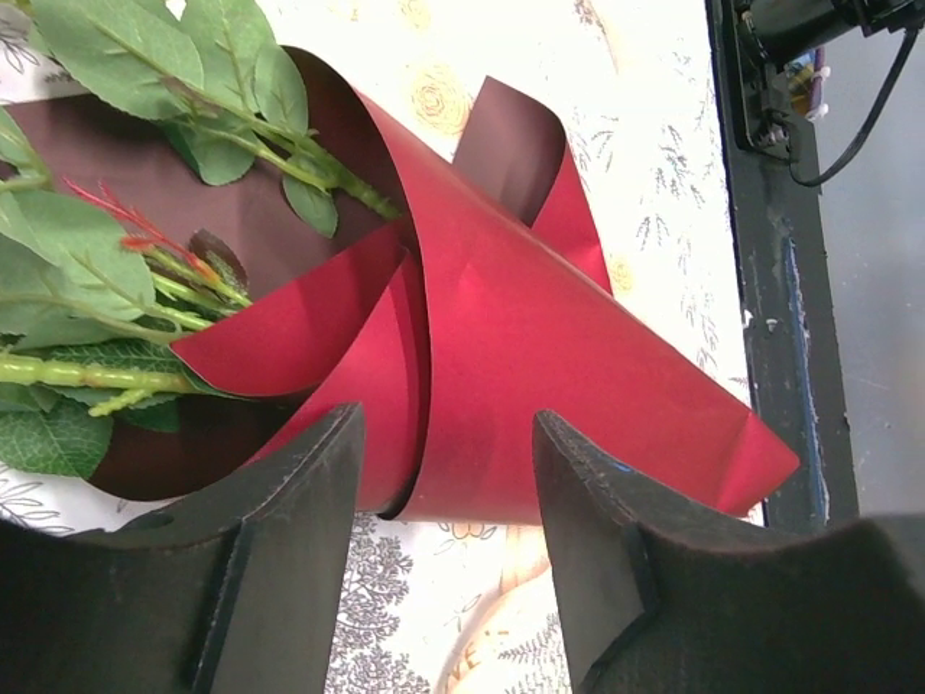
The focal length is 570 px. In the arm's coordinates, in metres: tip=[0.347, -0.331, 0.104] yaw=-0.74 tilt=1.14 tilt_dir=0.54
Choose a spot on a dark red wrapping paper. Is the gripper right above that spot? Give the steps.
Dark red wrapping paper: pixel (464, 317)
Going straight down, the gripper lands at: (411, 424)
Offset right in the picture ≈ 0.014 m
Offset up in the picture ≈ 0.032 m
Picture right, in the arm's axes = (cos(yaw), sin(yaw)) = (cos(-0.74), sin(-0.74)) = (0.738, -0.674)
Picture up, in the arm's axes = (-sin(yaw), cos(yaw)) = (0.674, 0.738)
Move = offset right × picture right + offset up × picture up = 0.014 × (0.738, -0.674) + 0.032 × (0.674, 0.738) = (0.032, 0.014) m
Goal = tip + move = (0.347, -0.331) + (0.032, 0.014) = (0.379, -0.317) m
Distance to move = √(0.032² + 0.014²) = 0.035 m
Lined up (within 0.02 m)? 0.035 ≥ 0.02, so no
